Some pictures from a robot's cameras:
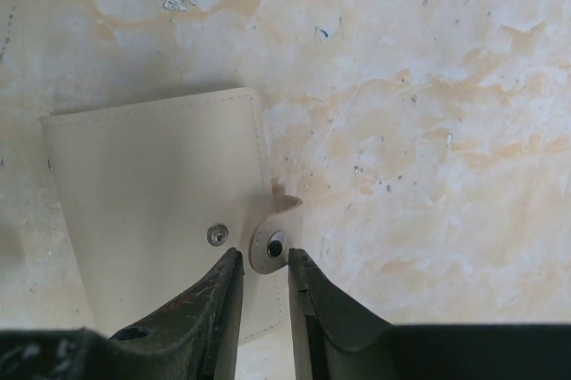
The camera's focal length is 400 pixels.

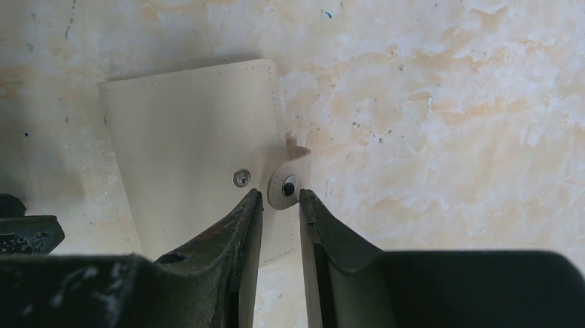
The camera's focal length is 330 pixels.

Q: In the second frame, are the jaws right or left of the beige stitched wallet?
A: right
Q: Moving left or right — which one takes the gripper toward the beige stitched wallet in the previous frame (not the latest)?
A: left
